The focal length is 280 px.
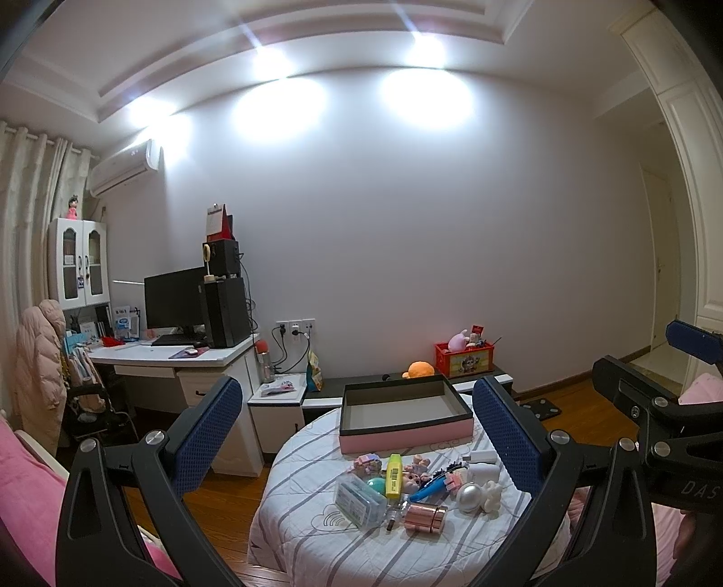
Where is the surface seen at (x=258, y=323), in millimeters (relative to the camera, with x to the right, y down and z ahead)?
(-607, 168, 1678)

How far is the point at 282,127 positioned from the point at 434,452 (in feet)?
6.259

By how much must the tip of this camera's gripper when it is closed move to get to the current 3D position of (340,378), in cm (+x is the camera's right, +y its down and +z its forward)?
(-9.0, 46.8, 155.1)

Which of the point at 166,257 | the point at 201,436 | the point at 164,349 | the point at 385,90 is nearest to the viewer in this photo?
the point at 201,436

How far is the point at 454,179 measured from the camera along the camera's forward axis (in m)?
1.580

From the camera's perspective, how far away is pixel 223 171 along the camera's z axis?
1.588m

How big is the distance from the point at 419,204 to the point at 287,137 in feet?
3.143

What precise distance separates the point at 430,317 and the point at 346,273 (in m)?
0.580

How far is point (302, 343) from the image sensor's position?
1.667 m

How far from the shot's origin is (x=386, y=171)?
5.186ft

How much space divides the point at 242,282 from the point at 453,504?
60.78 inches

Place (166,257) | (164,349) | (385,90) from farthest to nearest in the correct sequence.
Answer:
1. (166,257)
2. (385,90)
3. (164,349)

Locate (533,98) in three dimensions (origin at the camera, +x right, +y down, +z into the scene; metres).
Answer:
(1.476, -1.640, 1.478)

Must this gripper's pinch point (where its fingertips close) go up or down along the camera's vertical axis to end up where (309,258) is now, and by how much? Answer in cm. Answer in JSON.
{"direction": "up", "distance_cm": 26.6}

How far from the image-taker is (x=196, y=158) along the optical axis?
158.1cm

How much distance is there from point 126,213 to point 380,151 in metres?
2.044

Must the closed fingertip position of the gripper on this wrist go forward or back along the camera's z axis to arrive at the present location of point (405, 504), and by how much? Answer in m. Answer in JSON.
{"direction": "forward", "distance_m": 0.189}

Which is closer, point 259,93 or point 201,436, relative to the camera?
point 201,436

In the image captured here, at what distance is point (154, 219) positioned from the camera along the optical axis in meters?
1.628

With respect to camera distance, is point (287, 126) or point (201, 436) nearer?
point (201, 436)

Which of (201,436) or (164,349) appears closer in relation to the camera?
(201,436)

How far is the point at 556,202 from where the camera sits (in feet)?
5.170

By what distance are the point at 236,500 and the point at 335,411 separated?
97.4cm

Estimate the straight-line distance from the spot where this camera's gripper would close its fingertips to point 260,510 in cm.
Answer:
40.7

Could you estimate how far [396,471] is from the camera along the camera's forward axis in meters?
0.372

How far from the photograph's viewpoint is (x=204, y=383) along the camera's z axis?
3.789 feet

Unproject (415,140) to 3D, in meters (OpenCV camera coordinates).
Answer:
(0.388, -1.007, 1.557)
